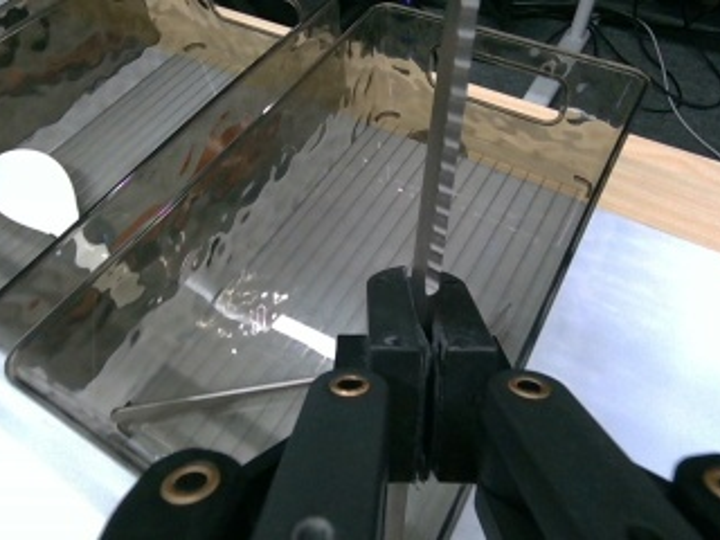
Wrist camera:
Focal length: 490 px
1. What's the camera's distance to the spot at pixel x=158, y=370 (inches)? Format: JSON
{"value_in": 9.5}
2. From the camera, how far is the spot at pixel x=140, y=322 (inches)? Format: JSON
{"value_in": 8.5}
3. Can you tell me whether the spot at pixel x=298, y=250 or the spot at pixel x=662, y=122 is closer to the camera? Format: JSON
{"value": "spot at pixel x=298, y=250"}
